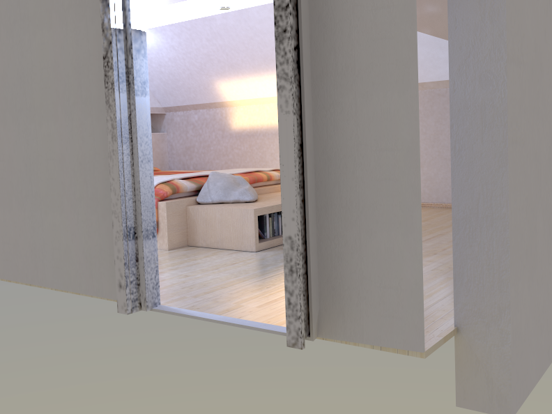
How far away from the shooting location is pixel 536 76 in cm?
267

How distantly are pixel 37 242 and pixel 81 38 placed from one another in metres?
1.20

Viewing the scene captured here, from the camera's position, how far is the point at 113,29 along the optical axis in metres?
2.74

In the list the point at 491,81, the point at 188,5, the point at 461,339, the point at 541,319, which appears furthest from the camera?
the point at 188,5

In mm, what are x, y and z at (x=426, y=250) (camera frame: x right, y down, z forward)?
(1001, 289, 4188)

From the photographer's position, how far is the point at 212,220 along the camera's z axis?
4.54 meters

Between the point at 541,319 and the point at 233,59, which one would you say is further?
the point at 233,59

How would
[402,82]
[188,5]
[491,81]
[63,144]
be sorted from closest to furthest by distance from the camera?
[402,82] < [491,81] < [63,144] < [188,5]

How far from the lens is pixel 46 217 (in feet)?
11.3

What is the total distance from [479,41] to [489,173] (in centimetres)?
50

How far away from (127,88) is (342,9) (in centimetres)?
109

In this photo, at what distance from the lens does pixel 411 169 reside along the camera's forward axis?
218cm

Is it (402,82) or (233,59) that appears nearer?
(402,82)

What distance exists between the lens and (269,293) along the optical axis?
315 cm

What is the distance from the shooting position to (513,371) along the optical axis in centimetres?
244

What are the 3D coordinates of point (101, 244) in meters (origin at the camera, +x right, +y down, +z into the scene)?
(-0.91, 0.19, 3.19)

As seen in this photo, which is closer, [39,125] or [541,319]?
[541,319]

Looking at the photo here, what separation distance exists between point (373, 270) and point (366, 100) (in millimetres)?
621

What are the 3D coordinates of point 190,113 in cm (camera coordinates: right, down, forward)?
(-117, -129, 839)

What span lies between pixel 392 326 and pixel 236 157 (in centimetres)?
590

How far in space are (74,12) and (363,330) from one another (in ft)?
7.04

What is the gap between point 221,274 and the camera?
365 cm

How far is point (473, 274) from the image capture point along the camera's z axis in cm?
246
